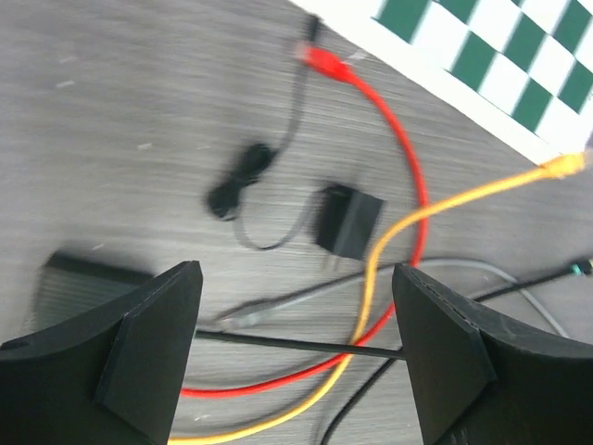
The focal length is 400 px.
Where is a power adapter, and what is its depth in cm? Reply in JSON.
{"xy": [350, 208], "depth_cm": 28.4}
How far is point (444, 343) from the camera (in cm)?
9.7
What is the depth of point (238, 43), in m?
0.262
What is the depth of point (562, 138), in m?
0.366
